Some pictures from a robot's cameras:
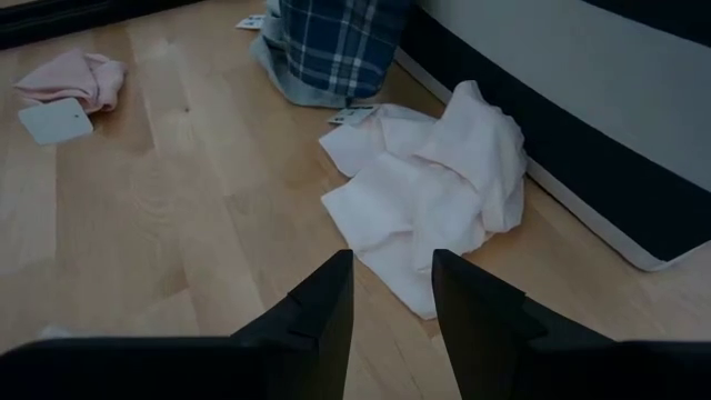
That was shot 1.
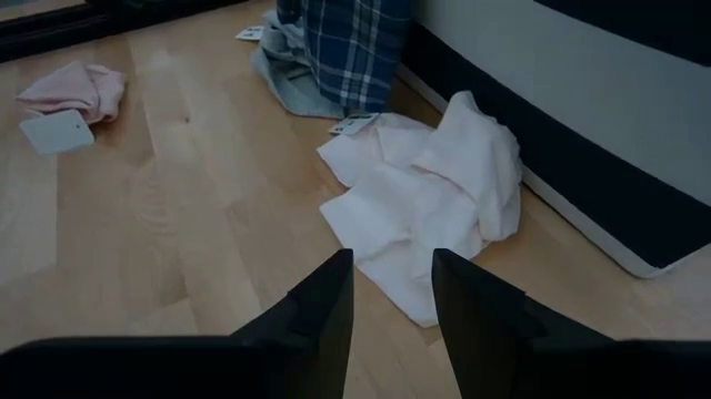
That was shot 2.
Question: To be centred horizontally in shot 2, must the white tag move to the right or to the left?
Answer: Right.

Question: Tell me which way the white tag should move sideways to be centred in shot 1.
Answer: Right.

